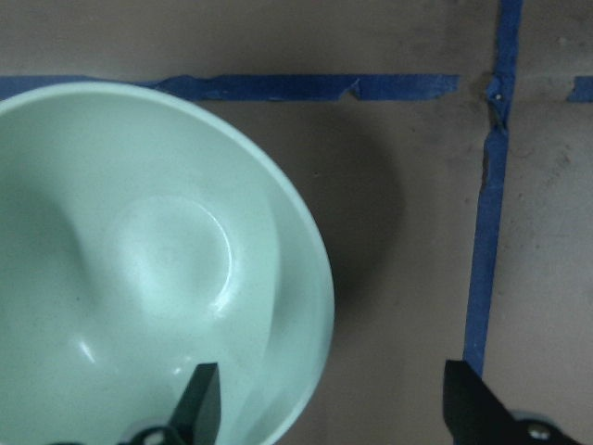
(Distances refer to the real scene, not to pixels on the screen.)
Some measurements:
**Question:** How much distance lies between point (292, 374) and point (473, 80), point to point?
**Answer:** ~130 millimeters

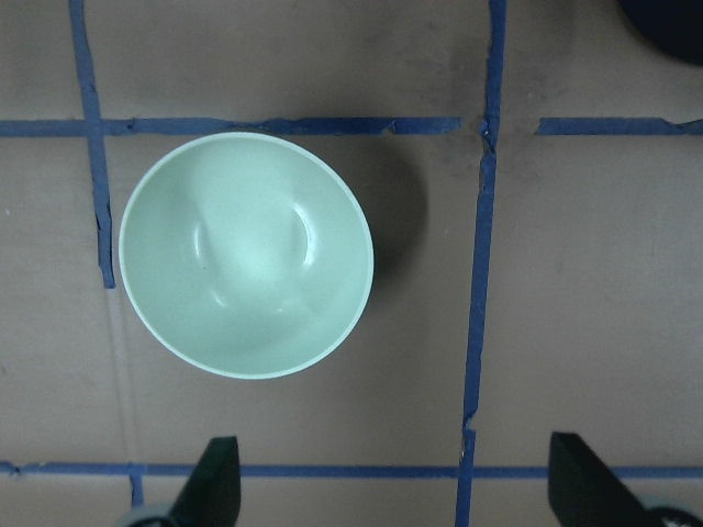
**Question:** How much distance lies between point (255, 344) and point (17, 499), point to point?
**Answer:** ~238 millimeters

